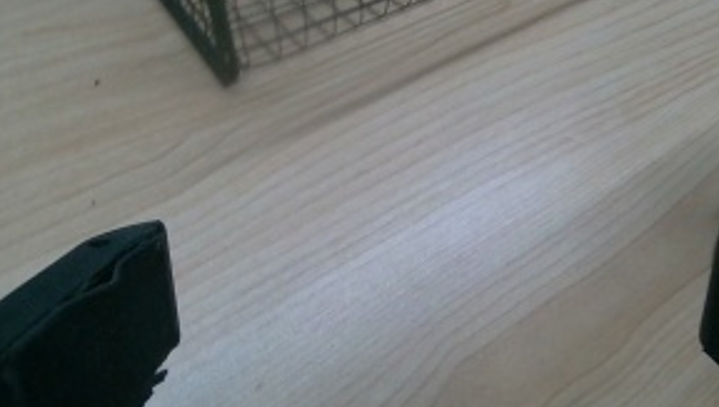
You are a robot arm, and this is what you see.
Is the point at (275, 78) in front of the point at (215, 325), as seen from the camera? Write 1 for yes and 0 for no.
=> 0
Is the point at (592, 233) at less than 4 in from the camera? Write 1 for yes and 0 for no.
=> 0
depth check: the point at (220, 363) beyond the point at (707, 220)? Write 1 for yes and 0 for no.
=> 0
If you stretched a string from the point at (215, 325) straight to the point at (275, 78), how long would it be in inches? Number only.
=> 4.1
